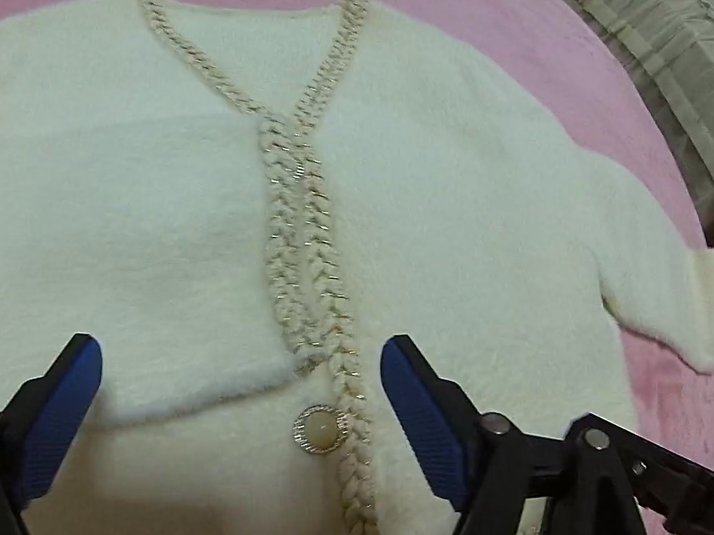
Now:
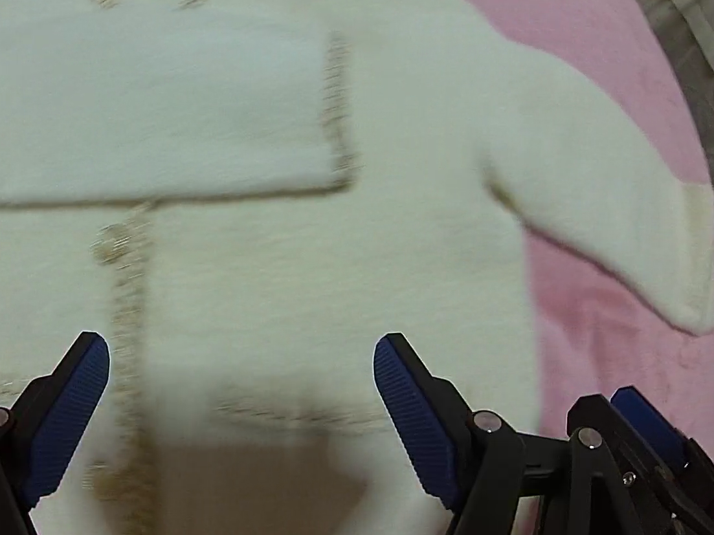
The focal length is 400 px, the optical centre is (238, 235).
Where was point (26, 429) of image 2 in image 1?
on the gripper
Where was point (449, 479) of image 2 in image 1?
on the gripper
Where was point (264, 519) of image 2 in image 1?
out of view
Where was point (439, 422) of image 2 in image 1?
on the gripper
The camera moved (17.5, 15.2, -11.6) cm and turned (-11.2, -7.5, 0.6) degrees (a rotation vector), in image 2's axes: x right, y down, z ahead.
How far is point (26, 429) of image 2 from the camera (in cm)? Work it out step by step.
Match in image 1: it moves with the camera, so can't triangulate
Estimated depth ≈ 7.0 cm
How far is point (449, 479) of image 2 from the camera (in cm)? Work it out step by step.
Match in image 1: it moves with the camera, so can't triangulate
Estimated depth ≈ 6.1 cm
